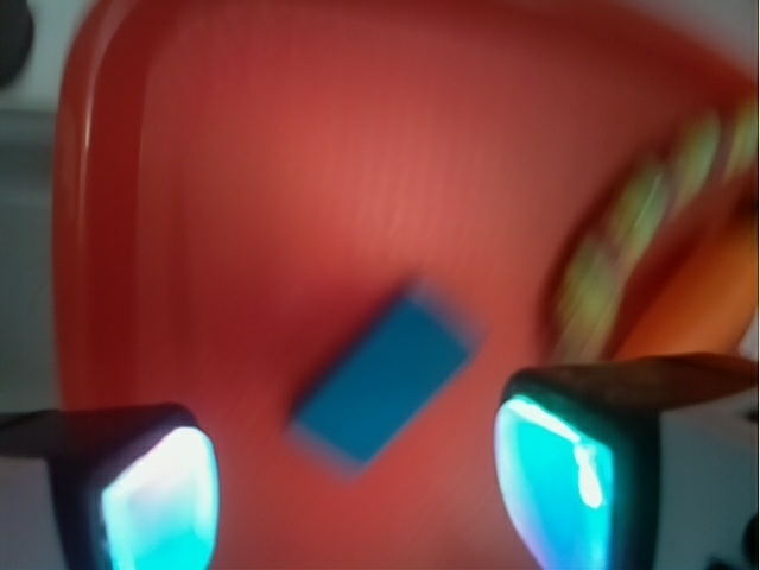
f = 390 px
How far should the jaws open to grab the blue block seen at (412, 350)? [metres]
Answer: roughly 0.030 m
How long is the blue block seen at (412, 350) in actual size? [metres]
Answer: roughly 0.057 m
